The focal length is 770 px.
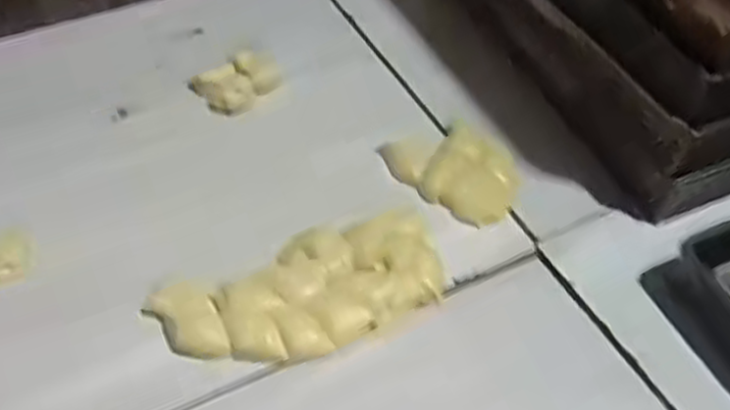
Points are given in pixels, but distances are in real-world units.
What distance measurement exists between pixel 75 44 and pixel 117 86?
0.203 ft

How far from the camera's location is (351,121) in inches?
35.03

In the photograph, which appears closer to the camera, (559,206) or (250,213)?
(559,206)

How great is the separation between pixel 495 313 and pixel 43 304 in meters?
0.376

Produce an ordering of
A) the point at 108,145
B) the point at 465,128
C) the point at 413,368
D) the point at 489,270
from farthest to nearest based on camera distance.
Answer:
the point at 108,145 > the point at 465,128 > the point at 489,270 > the point at 413,368

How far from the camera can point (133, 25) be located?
0.841 meters

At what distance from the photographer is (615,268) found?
678 mm

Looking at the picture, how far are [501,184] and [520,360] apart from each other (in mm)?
190

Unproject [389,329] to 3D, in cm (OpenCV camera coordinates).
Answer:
(1.9, 10.0, 61.6)

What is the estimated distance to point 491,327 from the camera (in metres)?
0.624

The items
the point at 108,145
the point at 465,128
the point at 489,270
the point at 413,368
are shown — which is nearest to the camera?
the point at 413,368

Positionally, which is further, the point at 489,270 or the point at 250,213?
the point at 250,213

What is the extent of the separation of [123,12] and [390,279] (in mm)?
443

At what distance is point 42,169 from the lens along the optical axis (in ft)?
2.783

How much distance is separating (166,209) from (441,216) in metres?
0.365

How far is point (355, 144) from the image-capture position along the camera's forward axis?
0.896m

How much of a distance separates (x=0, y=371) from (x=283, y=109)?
0.424 meters

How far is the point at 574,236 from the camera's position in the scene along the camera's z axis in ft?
2.304

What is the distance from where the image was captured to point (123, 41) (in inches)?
33.31

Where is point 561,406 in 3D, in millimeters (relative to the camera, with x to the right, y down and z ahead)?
(148, 151, 575)

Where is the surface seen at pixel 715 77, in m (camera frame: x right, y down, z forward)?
(0.268, -0.097, 0.585)

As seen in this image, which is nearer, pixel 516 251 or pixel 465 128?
pixel 516 251

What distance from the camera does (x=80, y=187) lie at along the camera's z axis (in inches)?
34.10
